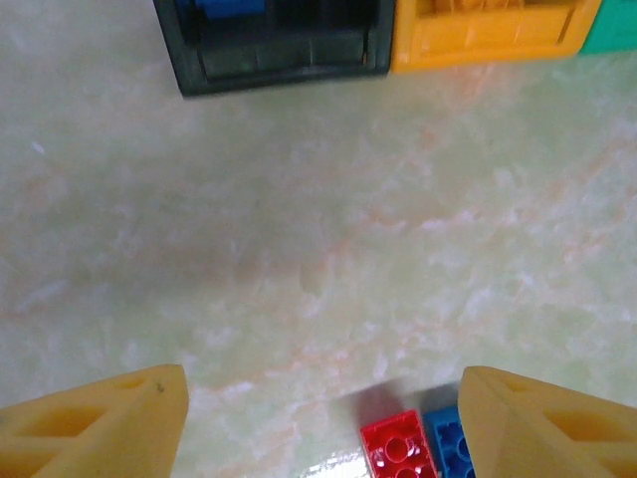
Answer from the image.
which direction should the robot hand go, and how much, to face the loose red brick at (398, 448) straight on 0.040 metres right, 0.123 metres down.
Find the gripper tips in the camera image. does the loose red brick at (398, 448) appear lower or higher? Lower.
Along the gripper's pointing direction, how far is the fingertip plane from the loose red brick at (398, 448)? 0.056 metres.
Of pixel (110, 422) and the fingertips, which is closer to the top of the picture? The fingertips.
